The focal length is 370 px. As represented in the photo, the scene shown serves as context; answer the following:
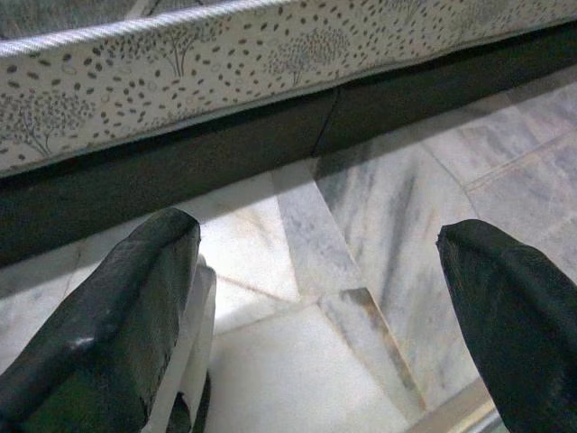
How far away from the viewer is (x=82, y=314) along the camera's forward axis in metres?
0.057

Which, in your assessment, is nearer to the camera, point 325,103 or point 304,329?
point 325,103

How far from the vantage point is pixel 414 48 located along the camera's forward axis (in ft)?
1.696

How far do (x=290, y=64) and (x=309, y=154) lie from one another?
0.956 ft

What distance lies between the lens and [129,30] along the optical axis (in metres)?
0.293

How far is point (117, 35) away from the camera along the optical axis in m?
0.292

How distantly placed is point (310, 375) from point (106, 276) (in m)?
0.567

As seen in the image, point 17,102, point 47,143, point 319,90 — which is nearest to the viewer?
point 17,102

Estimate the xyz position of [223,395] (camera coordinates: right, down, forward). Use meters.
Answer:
(-0.096, 0.267, 0.539)

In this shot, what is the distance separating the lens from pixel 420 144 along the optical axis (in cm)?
80.9

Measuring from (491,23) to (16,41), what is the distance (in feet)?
1.995

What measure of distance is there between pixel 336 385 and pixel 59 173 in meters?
0.486

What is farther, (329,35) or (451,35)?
(451,35)

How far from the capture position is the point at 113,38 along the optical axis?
11.53 inches

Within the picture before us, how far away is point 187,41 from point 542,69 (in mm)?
928

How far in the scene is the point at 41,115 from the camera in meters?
0.326

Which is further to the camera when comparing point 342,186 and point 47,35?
point 342,186

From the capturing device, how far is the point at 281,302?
0.608 meters

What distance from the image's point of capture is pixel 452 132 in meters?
0.838

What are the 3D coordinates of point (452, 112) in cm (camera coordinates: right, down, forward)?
(38.3, -23.7, 85.8)

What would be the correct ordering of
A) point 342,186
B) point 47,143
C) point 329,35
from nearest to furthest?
point 47,143 < point 329,35 < point 342,186

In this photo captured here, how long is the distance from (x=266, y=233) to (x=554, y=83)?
0.879 metres

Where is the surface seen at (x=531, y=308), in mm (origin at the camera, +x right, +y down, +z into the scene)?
(42, 16, 63)
